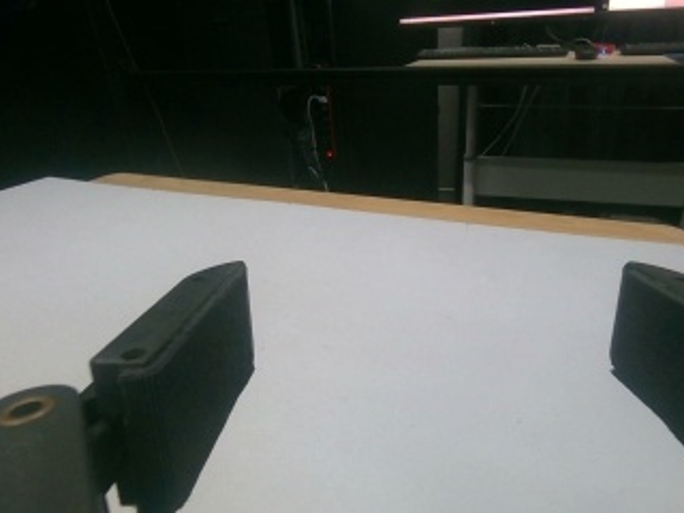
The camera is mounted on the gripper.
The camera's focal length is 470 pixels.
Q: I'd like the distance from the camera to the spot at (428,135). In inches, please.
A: 81.7 in.
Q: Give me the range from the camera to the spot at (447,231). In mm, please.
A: 431 mm.
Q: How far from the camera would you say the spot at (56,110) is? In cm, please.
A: 132.9 cm.
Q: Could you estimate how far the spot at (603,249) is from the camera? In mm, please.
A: 379 mm.
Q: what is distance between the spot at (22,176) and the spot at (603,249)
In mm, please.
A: 1382 mm.
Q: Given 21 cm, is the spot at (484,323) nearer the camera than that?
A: No.
